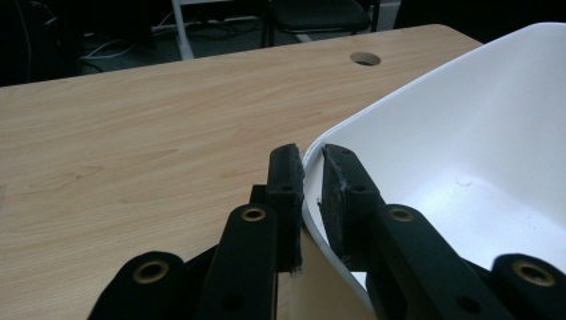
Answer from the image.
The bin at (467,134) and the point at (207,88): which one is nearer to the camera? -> The bin at (467,134), by the look of it.
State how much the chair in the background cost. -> I can't tell the chair's price from a photo.
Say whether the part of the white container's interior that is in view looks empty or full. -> It looks empty
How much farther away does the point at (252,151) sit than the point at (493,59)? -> Depth difference is 0.099m.
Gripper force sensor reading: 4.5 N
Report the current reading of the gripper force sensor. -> 4.5 N
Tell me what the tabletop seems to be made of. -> It seems to be made of wood or a wood-look laminate.
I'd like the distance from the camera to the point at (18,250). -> The point at (18,250) sits about 0.224m away.
